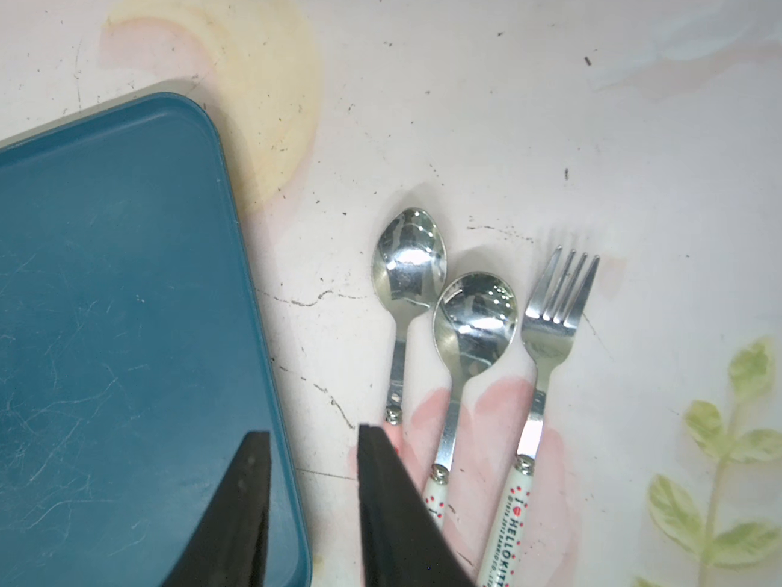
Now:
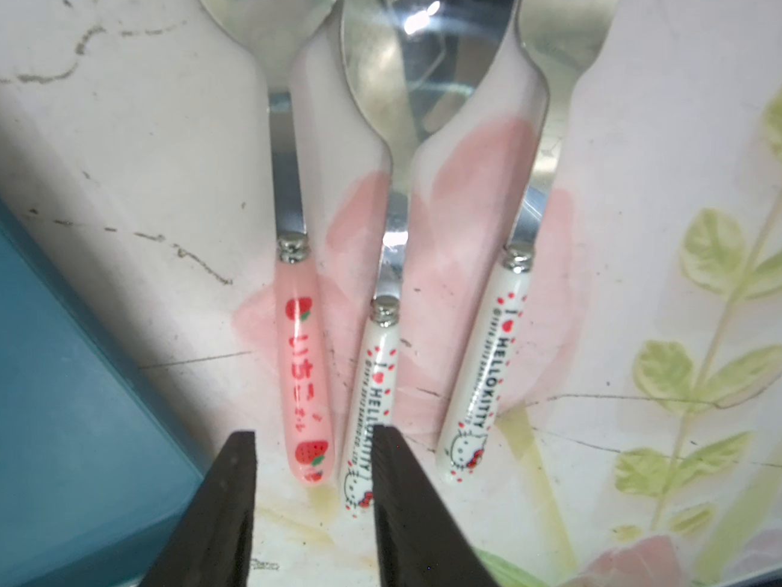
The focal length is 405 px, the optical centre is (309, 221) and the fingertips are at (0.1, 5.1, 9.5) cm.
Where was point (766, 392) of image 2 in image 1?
out of view
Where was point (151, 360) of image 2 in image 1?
[298, 464]
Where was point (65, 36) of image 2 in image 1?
[316, 290]
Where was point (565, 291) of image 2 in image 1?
[564, 506]
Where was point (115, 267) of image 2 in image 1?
[297, 399]
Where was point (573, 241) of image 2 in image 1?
[565, 468]
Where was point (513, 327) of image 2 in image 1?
[521, 513]
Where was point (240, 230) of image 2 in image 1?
[366, 399]
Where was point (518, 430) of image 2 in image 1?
out of view
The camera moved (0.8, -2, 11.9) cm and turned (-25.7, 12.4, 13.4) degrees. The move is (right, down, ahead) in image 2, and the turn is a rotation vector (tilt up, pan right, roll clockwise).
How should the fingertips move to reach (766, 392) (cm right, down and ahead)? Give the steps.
Same point in image 1: out of view, so can't triangulate
Estimated depth ≈ 15.0 cm
Right of the camera ≈ 17.0 cm
Down from the camera ≈ 5.9 cm
From the fingertips = (right, down, depth) - fingertips = (17.0, 5.9, 15.0) - (0.1, 5.1, 9.5) = (16.9, 0.8, 5.5) cm
Between the fingers? no
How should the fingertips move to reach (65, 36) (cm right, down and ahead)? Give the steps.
Same point in image 1: (316, 290)
Lens distortion: small
Without the rotation = (316, 290) rotated by (25.7, -12.4, -13.4) degrees = (220, 112)
Shift in x = 220 - 65 = 155 px
Pixels from centre = 220 - 309 = -89 px
Depth = (focal length × move right - pixels from centre × move ahead) / shift = (405 × 0.8 - (-89) × 11.9) / 155 = (324 - (-1059.1)) / 155 = 1383.1 / 155 = 8.9 cm
Right of the camera ≈ -5.4 cm
Down from the camera ≈ -3.8 cm
From the fingertips = (right, down, depth) - fingertips = (-5.4, -3.8, 8.9) - (0.1, 5.1, 9.5) = (-5.5, -8.9, -0.6) cm
Between the fingers? no
